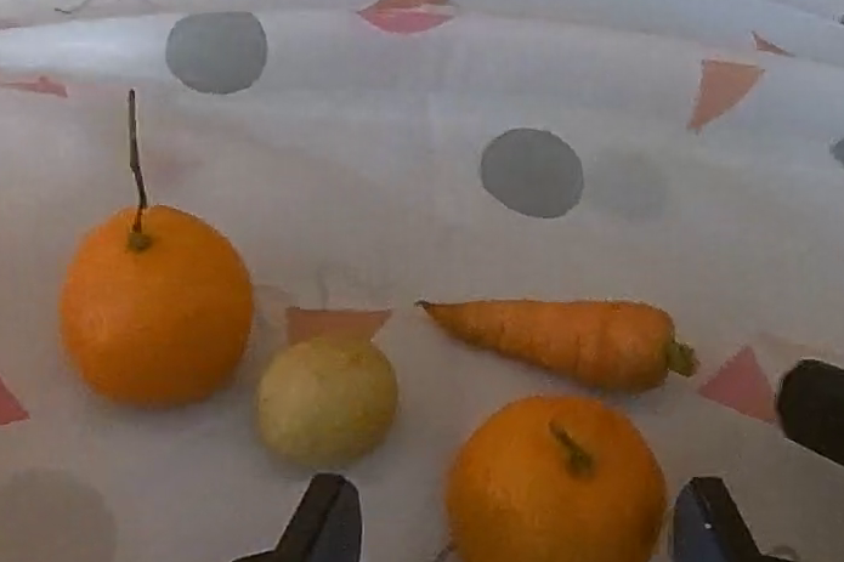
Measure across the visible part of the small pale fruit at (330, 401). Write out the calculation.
Actual span ~ 2.6 cm
Endpoints: (258, 401), (397, 401)
Apparent span = 397 - 258 = 139 px
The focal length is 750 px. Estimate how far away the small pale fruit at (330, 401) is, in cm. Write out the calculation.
Distance = focal length * actual span / apparent span = 750 * 2.6 / 139 = 14.0 cm
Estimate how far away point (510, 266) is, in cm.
18.9
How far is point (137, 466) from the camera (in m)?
0.13
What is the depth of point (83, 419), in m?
0.13
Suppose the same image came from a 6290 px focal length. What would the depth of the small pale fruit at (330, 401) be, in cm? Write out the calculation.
Distance = focal length * actual span / apparent span = 6290 * 2.6 / 139 = 117.7 cm
